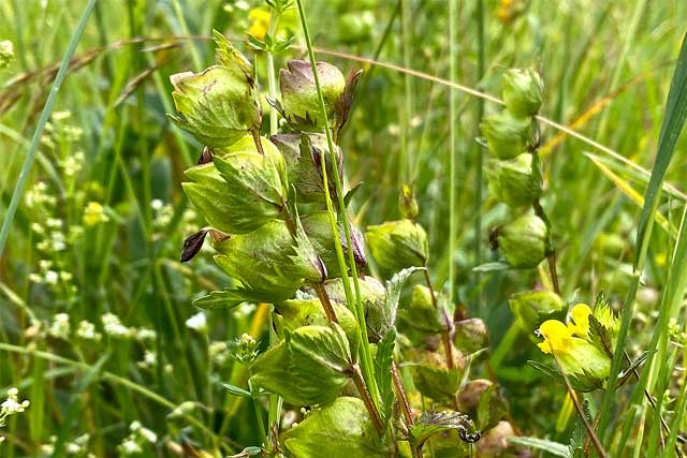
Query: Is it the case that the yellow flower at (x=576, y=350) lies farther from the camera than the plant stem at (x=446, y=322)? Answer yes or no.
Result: no
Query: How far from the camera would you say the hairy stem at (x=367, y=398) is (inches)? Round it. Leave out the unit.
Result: 8
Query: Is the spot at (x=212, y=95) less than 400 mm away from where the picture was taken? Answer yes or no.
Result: yes
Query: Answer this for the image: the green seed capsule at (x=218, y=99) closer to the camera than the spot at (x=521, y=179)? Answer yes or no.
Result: yes
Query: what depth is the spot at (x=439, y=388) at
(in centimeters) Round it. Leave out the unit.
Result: 26
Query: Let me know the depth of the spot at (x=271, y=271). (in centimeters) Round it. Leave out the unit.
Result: 20
